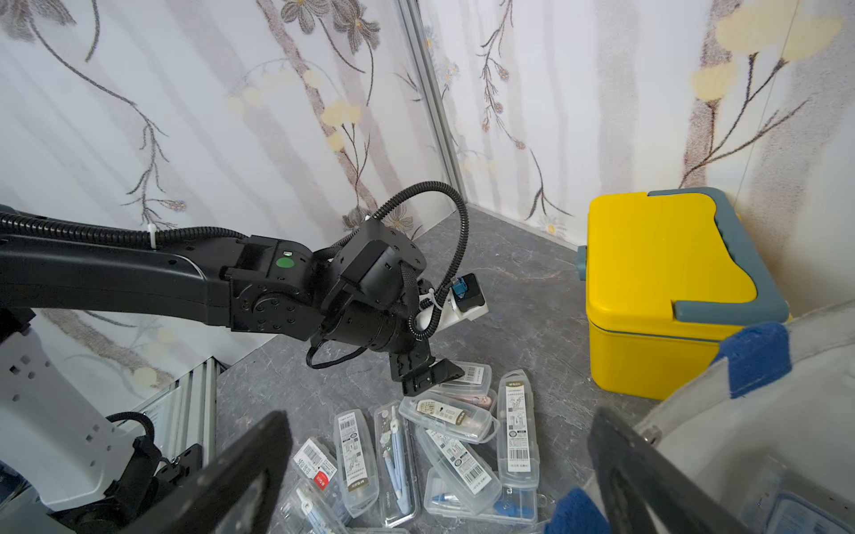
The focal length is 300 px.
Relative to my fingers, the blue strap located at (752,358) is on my right.
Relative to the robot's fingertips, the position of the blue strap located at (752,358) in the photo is higher.
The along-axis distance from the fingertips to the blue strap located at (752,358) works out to 6.6 cm.
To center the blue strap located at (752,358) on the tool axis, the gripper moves 17.8 cm to the right and 3.4 cm down.
